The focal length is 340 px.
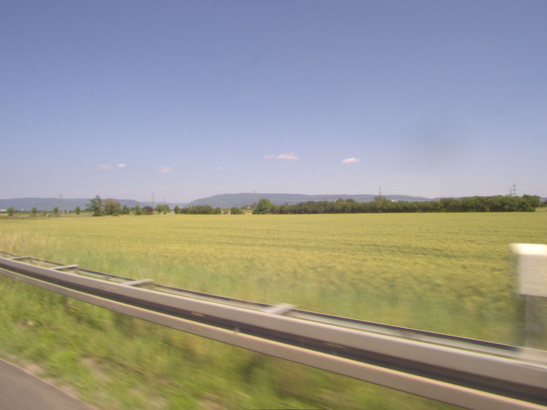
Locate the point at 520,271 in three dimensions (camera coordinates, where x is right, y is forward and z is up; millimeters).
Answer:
(8025, 10564, -2087)

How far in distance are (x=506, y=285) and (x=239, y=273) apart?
273 inches

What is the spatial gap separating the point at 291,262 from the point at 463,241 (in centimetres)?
1572

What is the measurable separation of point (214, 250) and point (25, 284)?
1080 centimetres

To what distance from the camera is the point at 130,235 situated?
1260 inches

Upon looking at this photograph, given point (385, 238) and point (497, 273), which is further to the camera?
point (385, 238)

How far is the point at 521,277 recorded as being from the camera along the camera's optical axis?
31.6 feet

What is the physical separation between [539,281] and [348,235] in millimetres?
19604

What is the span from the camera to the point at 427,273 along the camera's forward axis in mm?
9355

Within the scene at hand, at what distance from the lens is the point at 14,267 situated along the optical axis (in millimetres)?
5851

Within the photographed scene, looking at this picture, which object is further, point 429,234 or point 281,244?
point 429,234

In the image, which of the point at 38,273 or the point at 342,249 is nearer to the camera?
the point at 38,273

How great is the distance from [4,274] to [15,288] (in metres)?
0.96

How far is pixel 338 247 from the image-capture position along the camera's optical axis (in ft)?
64.3

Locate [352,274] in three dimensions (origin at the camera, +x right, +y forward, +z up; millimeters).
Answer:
(2336, 9743, -1957)

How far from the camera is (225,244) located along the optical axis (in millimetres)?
22886

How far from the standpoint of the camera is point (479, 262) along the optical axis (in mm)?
13631

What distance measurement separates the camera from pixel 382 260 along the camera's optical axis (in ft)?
47.3

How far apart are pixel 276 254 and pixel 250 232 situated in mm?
19086

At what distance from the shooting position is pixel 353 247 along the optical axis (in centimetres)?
1982

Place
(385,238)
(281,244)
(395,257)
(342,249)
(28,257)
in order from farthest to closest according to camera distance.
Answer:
1. (385,238)
2. (281,244)
3. (342,249)
4. (395,257)
5. (28,257)

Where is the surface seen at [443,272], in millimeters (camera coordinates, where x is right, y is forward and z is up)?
(5288, 10185, -2005)

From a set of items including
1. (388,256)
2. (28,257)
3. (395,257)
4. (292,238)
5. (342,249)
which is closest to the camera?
(28,257)
